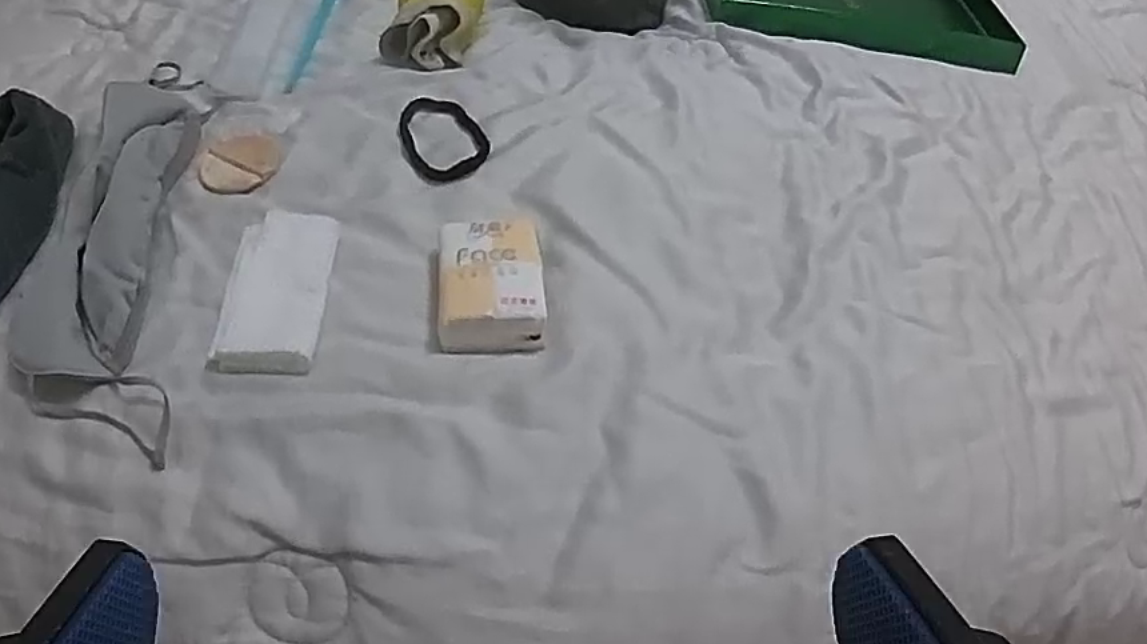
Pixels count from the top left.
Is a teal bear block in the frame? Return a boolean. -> false
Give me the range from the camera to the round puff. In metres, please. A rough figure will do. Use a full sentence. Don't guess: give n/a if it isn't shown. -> The round puff is at a depth of 0.54 metres.
